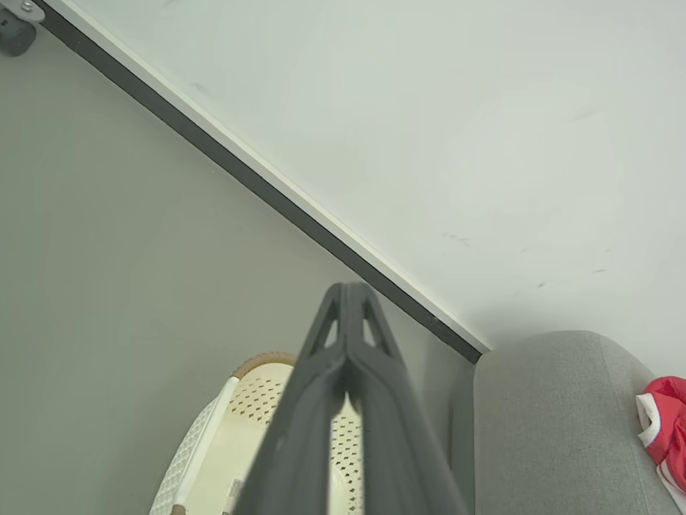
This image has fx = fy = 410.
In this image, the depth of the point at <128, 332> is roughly 0.483 metres.
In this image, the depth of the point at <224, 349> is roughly 0.553 metres.
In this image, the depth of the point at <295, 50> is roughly 0.579 metres.
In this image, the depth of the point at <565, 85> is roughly 0.538 metres.
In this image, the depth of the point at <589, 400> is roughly 0.544 metres.
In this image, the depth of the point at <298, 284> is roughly 0.702 metres.
